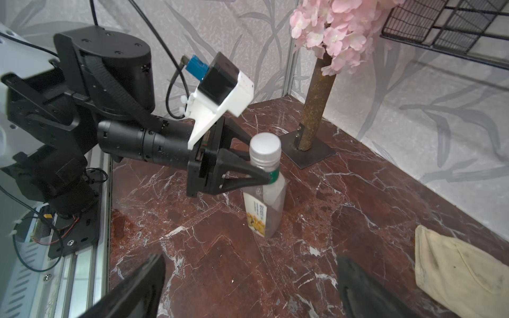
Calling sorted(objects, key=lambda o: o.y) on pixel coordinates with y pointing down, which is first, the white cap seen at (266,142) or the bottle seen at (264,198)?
The white cap
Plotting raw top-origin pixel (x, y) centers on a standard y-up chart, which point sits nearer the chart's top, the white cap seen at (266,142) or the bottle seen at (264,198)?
The bottle
